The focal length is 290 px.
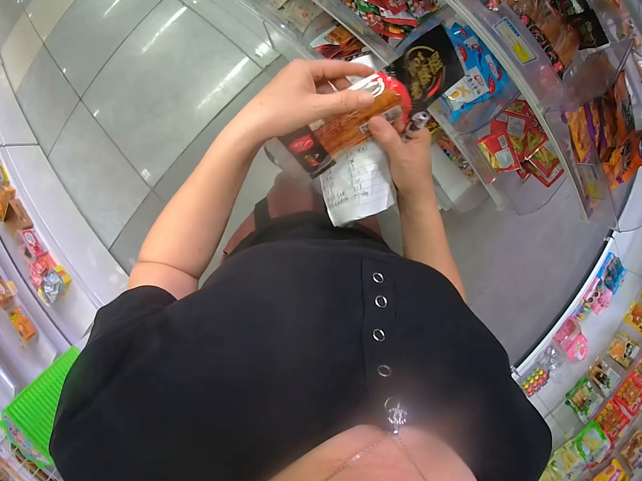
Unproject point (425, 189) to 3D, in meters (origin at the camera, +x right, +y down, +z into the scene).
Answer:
(0.125, -0.060, 0.331)

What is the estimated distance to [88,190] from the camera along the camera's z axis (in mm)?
1155

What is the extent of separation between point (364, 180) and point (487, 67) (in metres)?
0.55

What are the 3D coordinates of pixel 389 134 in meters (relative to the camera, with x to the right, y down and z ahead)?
(0.073, -0.110, 0.287)

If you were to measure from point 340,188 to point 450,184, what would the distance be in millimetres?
700

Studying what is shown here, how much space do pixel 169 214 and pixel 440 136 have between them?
2.738ft

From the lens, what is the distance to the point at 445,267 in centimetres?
37.0

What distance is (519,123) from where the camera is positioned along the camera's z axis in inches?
22.49

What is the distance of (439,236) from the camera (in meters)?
0.36

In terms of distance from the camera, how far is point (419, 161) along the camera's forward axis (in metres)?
0.31

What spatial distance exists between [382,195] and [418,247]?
91 millimetres

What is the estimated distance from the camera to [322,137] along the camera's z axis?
0.29 metres

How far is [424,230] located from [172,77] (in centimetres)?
132.4

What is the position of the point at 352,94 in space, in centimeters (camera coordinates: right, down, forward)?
(3.2, -13.7, 25.1)

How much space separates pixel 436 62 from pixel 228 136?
237mm

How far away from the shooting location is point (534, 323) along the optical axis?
67.31 inches

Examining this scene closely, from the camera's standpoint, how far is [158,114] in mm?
1127

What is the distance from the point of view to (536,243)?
133.0 cm
